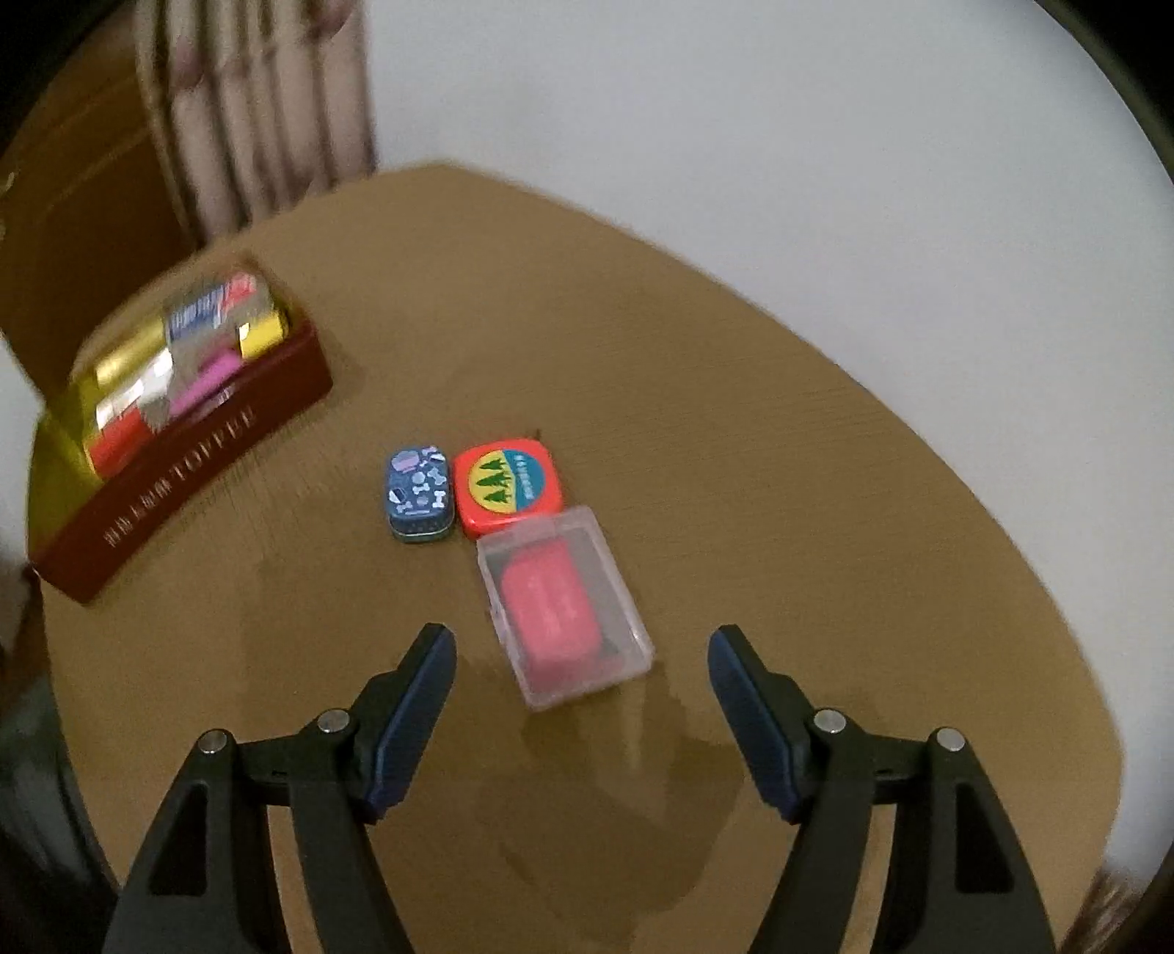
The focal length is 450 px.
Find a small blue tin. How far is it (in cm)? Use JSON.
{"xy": [417, 494], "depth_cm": 18.6}
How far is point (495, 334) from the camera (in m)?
0.28
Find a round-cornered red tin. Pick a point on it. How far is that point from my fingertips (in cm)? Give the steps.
Where the fingertips would meet: at (587, 624), depth ≈ 12.9 cm
Round-cornered red tin: at (508, 485), depth ≈ 19.5 cm
Forward = object depth − fingertip depth = 19.5 − 12.9 = 6.6 cm
Right of the fingertips ≈ -3.3 cm
Down from the fingertips ≈ -4.3 cm
Total distance = √(forward² + right² + down²) = √(6.6² + (-3.3)² + (-4.3)²) = 8.5 cm
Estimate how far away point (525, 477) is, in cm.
19.9
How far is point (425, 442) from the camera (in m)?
0.23
